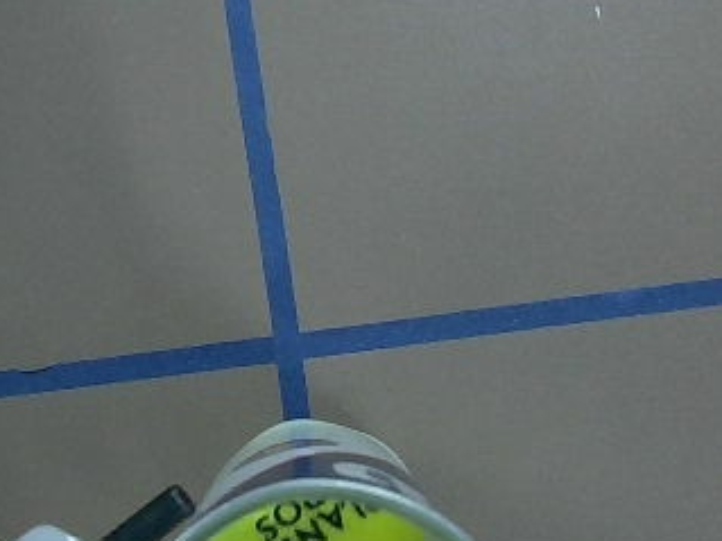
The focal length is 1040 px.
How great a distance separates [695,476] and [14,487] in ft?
0.83

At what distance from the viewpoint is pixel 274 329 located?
1.278 ft

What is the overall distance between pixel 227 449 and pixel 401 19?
17.6cm

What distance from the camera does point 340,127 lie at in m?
0.40

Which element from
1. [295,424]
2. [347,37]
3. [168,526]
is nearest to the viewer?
[168,526]

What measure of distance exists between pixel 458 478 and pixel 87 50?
21.4 cm

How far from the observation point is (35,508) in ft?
1.24

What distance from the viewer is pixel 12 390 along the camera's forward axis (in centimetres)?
38.3

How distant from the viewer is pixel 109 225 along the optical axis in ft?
1.28

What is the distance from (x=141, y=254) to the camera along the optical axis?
391 mm

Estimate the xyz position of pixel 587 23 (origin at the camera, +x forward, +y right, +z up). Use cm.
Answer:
(40.8, 8.5, 9.3)

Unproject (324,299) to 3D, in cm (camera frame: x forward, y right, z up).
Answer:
(39.2, -1.4, -1.1)

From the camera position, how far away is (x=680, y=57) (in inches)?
16.07

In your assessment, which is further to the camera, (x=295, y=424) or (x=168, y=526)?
(x=295, y=424)

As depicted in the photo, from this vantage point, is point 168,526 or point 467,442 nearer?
point 168,526

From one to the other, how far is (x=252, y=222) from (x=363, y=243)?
0.139ft

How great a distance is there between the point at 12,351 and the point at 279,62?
0.15m

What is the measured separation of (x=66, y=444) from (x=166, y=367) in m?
0.05

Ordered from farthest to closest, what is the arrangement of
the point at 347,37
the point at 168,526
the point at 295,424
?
the point at 347,37 → the point at 295,424 → the point at 168,526

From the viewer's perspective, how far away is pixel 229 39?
0.40 meters

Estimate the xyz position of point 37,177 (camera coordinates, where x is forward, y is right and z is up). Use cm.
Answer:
(39.2, -12.3, 3.5)

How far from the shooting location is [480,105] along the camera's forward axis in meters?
0.40

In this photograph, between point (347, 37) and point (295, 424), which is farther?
point (347, 37)
